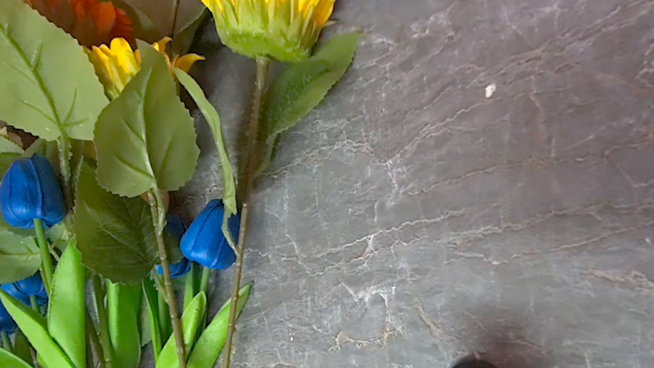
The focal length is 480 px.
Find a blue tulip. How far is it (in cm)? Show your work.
Position in the image: (28, 194)
Opposite edges: (20, 159), (36, 220)
Span in pixels = sqrt((36 - 20)**2 + (220 - 159)**2) = 63 px
True span ~ 3.8 cm
Depth = focal length * true span / span in pixels = 480 * 3.8 / 63 = 29.0 cm
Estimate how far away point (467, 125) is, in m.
0.276
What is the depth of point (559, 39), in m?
0.261
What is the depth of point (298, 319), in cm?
30.5
